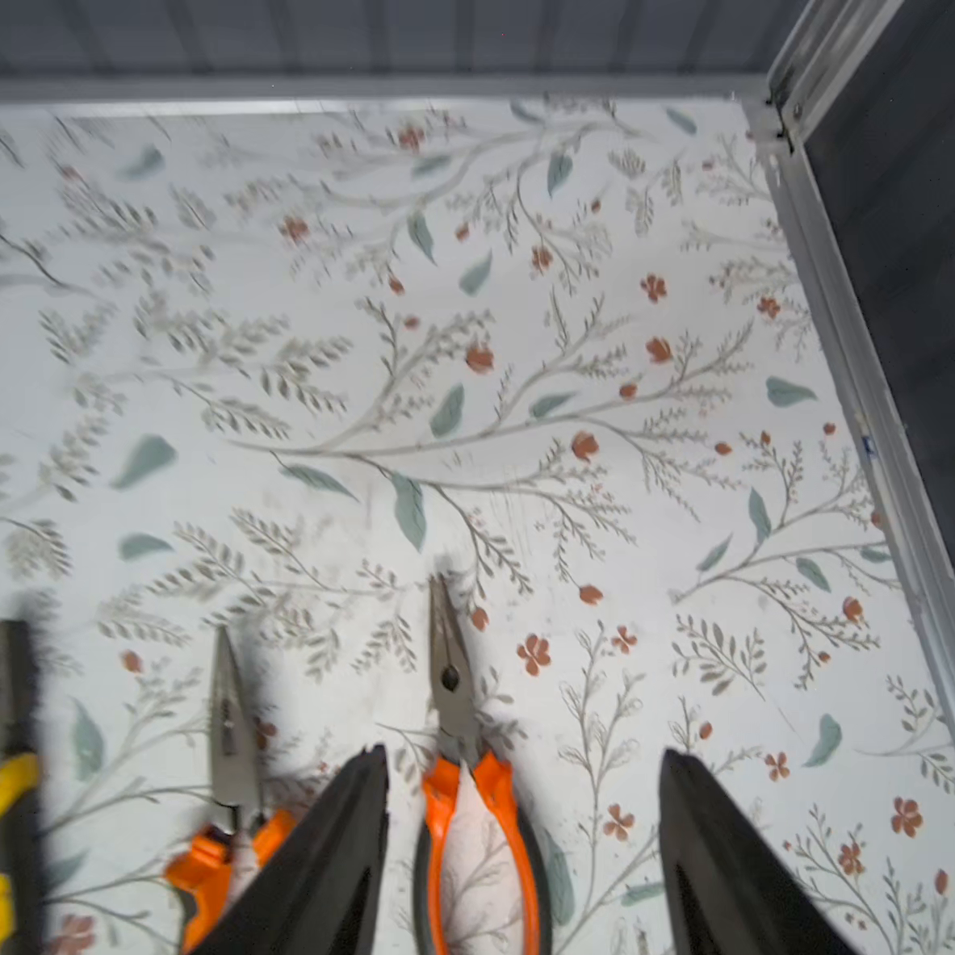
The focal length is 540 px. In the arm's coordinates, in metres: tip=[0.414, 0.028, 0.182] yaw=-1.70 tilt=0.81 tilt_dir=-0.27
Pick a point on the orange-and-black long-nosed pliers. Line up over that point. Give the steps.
Orange-and-black long-nosed pliers: pixel (465, 748)
Where the gripper would land: (482, 721)
Error right in the picture ~ -0.007 m
Error up in the picture ~ -0.011 m
Picture right, in the arm's axes = (cos(yaw), sin(yaw)) = (cos(-1.70), sin(-1.70)) = (-0.129, -0.992)
Picture up, in the arm's axes = (-sin(yaw), cos(yaw)) = (0.992, -0.129)
Move = error right * picture right + error up * picture up = -0.007 * (-0.129, -0.992) + (-0.011) * (0.992, -0.129) = (-0.010, 0.008) m
Target = tip + move = (0.414, 0.028) + (-0.010, 0.008) = (0.404, 0.036) m
Distance to move = sqrt((-0.010)**2 + 0.008**2) = 0.013 m
Lined up already (within 0.02 m)? 0.013 < 0.02, so yes
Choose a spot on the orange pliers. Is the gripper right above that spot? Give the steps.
Orange pliers: pixel (201, 873)
Where the gripper would land: (482, 721)
Error right in the picture ~ -0.105 m
Error up in the picture ~ -0.050 m
Picture right, in the arm's axes = (cos(yaw), sin(yaw)) = (cos(-1.70), sin(-1.70)) = (-0.129, -0.992)
Picture up, in the arm's axes = (-sin(yaw), cos(yaw)) = (0.992, -0.129)
Move = error right * picture right + error up * picture up = -0.105 * (-0.129, -0.992) + (-0.050) * (0.992, -0.129) = (-0.036, 0.111) m
Target = tip + move = (0.414, 0.028) + (-0.036, 0.111) = (0.378, 0.139) m
Distance to move = sqrt((-0.036)**2 + 0.111**2) = 0.117 m
Lined up (within 0.02 m)? 0.117 >= 0.02, so no
